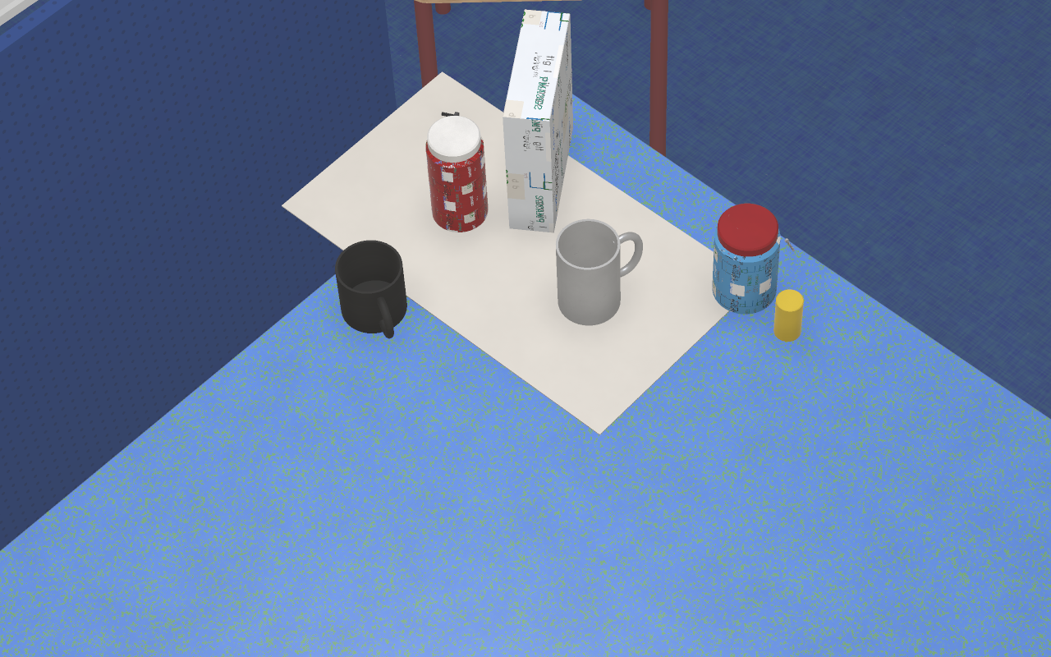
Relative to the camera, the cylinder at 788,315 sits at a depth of 3.0 metres.
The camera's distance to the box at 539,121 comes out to 3.0 metres.
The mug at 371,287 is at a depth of 3.1 metres.
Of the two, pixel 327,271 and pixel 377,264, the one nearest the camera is pixel 377,264.
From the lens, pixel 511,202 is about 3.1 metres away.
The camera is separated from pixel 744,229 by 3.0 metres.
